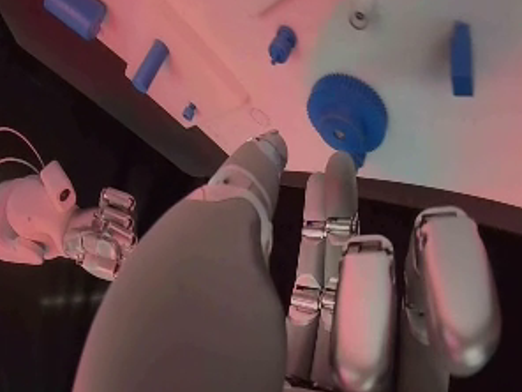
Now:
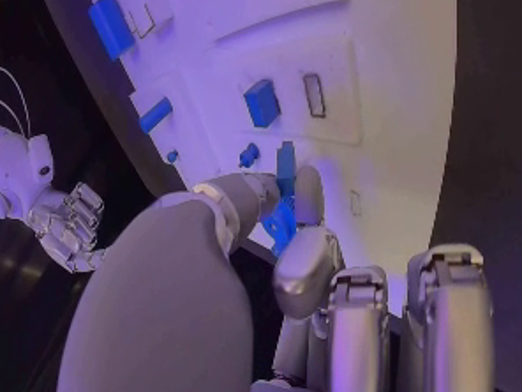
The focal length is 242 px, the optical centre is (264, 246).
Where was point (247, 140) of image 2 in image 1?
[273, 23]
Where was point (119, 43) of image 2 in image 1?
[85, 15]
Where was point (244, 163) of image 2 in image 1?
[277, 58]
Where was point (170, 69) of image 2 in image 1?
[150, 3]
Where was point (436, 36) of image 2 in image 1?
out of view
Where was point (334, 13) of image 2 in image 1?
out of view
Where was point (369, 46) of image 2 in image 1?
out of view
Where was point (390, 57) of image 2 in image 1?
out of view
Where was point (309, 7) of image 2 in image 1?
out of view
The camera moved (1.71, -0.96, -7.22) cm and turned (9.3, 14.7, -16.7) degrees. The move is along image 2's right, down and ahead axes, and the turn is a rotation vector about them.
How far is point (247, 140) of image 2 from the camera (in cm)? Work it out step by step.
Same point in image 1: (273, 23)
Lens distortion: too large to triangulate
Depth ≈ 22.7 cm
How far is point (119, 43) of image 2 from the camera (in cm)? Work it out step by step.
Same point in image 1: (85, 15)
Lens distortion: too large to triangulate
Depth ≈ 20.3 cm
